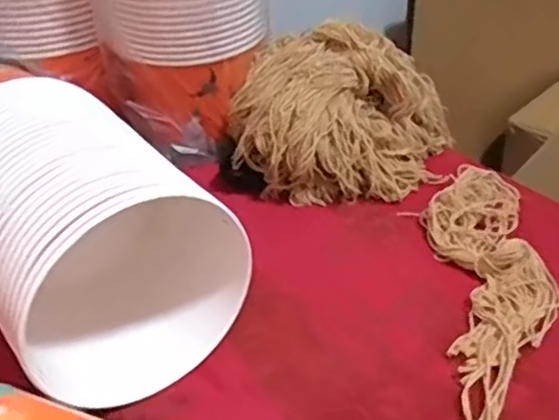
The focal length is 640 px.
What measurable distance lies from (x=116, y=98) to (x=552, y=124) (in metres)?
1.043

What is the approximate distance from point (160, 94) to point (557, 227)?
41.8 centimetres

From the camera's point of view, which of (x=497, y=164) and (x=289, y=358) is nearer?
(x=289, y=358)

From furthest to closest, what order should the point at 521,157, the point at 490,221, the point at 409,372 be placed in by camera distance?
the point at 521,157, the point at 490,221, the point at 409,372

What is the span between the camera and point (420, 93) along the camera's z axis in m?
0.689

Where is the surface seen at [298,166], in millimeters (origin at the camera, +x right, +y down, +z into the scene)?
(20, -43, 633)

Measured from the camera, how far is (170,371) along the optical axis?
0.478m

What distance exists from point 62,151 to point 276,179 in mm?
230

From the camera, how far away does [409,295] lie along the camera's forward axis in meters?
0.548

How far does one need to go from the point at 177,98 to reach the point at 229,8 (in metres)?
0.108

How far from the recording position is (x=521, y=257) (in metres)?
0.544

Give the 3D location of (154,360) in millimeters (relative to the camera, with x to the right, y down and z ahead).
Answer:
(-90, 108, 477)

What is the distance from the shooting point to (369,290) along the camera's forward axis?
1.828ft

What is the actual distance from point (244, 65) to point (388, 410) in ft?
1.279

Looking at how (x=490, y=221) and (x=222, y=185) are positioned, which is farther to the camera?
(x=222, y=185)

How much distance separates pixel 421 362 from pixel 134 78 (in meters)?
0.402

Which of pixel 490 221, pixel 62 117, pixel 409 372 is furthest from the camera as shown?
pixel 490 221

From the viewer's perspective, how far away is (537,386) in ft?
1.508

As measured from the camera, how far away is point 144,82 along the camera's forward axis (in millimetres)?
665

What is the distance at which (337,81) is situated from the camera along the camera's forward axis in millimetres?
639

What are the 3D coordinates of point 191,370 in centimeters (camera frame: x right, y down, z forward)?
(-6.5, 11.8, 48.6)

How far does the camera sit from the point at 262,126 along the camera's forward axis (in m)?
0.644

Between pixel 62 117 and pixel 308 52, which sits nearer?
pixel 62 117
